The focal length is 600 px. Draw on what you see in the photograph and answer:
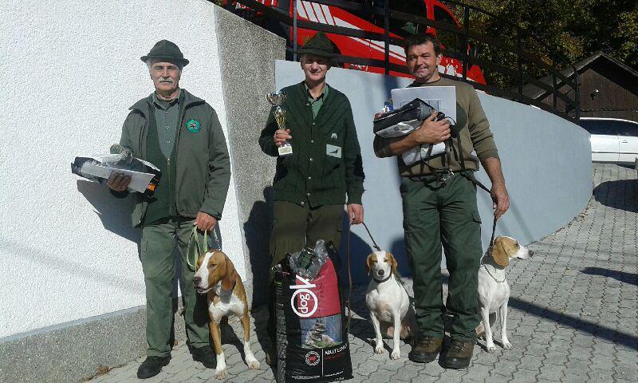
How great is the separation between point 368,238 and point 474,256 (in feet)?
8.24

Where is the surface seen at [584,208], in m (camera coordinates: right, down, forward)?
(5.11, 0.33, 11.54)

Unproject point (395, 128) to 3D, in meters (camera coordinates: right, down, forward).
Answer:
(0.51, -0.42, 4.02)

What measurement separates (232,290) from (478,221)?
1.79 meters

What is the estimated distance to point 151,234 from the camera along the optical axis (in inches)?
163

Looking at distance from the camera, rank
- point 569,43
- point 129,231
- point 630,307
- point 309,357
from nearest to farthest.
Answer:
1. point 309,357
2. point 129,231
3. point 630,307
4. point 569,43

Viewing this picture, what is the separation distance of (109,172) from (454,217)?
7.63 ft

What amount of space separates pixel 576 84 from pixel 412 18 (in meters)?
6.35

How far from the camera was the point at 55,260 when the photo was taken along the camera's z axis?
13.1ft

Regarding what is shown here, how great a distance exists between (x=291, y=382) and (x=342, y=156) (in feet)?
5.18

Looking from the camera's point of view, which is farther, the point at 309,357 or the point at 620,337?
the point at 620,337

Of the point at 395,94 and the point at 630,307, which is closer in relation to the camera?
the point at 395,94

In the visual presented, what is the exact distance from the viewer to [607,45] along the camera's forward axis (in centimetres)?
2869

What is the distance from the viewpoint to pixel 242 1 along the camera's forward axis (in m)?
5.89

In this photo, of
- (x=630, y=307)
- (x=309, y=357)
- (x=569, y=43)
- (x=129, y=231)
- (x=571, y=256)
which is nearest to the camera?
(x=309, y=357)

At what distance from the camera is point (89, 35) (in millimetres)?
4375

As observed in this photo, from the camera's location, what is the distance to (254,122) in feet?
18.7

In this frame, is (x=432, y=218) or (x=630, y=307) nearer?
(x=432, y=218)

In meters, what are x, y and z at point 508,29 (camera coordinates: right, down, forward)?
(7.30, -6.23, 23.14)

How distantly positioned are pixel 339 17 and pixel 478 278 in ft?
19.9

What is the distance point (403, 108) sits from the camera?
3.98 metres

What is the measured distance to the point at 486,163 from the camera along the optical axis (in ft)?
13.9

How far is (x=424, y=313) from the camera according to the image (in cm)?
434
